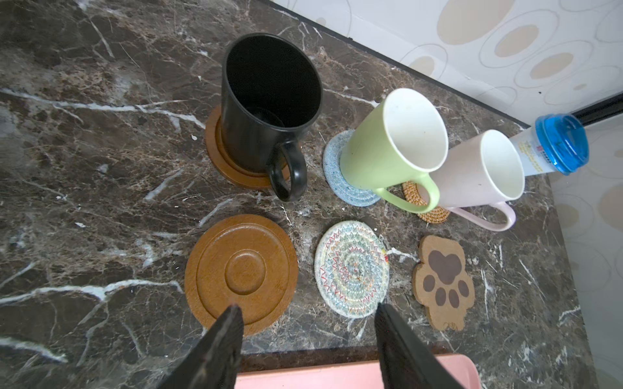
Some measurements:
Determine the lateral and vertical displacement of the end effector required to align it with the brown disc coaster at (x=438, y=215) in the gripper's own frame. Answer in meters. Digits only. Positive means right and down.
(+0.205, +0.095)
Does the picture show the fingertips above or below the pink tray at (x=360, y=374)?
Above.
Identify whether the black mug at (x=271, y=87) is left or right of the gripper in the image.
left
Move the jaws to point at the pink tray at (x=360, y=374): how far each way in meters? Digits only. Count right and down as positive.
(+0.058, +0.191)
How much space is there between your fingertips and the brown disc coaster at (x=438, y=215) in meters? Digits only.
0.323
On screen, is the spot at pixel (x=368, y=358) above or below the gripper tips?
Below.
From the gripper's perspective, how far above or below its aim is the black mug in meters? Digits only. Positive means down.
-0.079
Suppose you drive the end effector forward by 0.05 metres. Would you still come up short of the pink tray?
Yes.
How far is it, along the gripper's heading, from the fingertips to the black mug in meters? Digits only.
0.178
